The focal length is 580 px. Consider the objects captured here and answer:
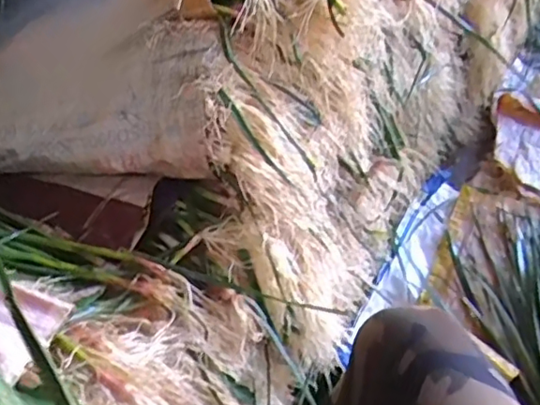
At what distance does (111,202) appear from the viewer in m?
0.673

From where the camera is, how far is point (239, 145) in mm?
625

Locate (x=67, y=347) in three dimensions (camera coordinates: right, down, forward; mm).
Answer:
(-172, 123, 496)

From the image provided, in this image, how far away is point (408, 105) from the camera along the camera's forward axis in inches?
42.66

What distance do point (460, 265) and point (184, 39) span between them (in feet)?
2.051

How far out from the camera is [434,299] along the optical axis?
0.940 meters

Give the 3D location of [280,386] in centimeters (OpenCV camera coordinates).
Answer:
(1.3, 23.0, 73.1)

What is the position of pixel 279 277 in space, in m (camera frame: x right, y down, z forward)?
(0.011, 0.083, 0.646)

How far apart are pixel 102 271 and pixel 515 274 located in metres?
0.681

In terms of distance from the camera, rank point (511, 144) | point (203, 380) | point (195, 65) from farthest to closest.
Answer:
point (511, 144)
point (195, 65)
point (203, 380)

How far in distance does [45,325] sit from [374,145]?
1.798ft

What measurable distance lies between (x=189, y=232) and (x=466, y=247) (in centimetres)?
57.3

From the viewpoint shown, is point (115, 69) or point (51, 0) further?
point (51, 0)

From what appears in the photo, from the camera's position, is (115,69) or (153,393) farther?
(115,69)

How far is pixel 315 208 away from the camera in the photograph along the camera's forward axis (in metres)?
0.701

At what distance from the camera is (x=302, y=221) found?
68.1 centimetres

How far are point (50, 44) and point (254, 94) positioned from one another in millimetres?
289

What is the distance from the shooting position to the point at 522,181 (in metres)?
1.182

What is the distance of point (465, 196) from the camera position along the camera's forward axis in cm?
113.0

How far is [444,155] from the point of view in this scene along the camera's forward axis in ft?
4.218

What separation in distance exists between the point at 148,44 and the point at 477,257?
0.671m

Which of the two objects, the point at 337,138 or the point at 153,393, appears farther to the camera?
the point at 337,138

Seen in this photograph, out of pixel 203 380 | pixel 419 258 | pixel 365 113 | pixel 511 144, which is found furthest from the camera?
pixel 511 144
